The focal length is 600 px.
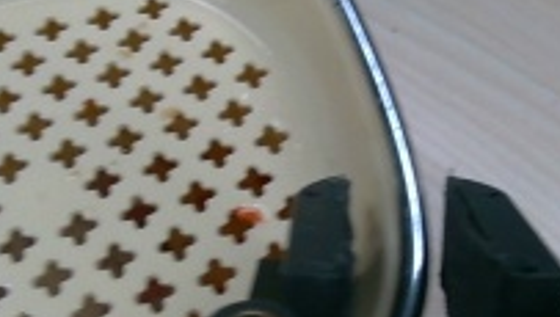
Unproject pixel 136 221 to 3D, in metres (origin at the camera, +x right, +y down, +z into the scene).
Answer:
(-0.037, 0.017, 0.162)

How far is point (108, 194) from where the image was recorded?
16.6cm

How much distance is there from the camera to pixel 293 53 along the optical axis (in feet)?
0.581

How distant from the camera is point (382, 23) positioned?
28.4 cm

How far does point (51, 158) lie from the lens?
0.173 m

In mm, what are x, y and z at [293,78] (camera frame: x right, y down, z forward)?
(5, -23, 175)

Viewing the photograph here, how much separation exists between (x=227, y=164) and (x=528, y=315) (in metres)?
0.106

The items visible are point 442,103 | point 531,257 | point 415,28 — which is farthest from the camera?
point 415,28

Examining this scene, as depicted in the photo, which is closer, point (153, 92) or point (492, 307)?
point (492, 307)

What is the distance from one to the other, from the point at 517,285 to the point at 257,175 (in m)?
0.100

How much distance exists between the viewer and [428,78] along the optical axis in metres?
0.267

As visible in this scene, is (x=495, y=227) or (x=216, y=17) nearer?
(x=495, y=227)

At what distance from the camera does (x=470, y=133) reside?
0.252 m

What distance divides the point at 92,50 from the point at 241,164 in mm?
61

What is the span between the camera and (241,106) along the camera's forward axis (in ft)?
0.574

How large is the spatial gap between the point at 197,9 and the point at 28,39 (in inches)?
2.00

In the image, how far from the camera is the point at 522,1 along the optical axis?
0.938 feet
